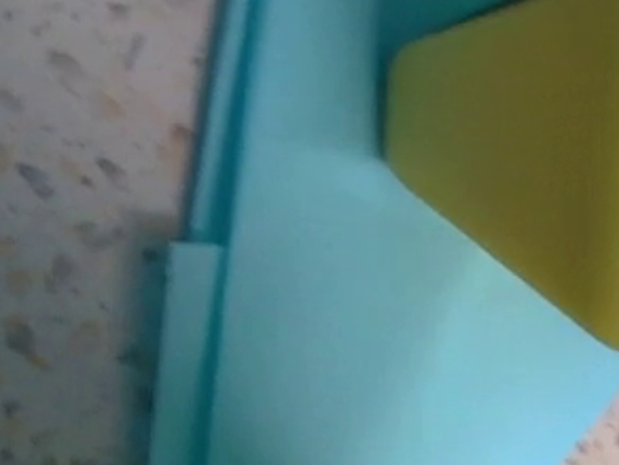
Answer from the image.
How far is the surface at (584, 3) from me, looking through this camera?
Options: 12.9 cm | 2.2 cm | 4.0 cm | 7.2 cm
7.2 cm
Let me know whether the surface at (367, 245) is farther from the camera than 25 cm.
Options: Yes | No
No
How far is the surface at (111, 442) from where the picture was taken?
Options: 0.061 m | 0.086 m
0.086 m
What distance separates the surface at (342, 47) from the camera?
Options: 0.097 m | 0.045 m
0.097 m
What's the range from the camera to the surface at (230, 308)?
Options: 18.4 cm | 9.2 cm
9.2 cm
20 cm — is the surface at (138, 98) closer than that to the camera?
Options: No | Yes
Yes
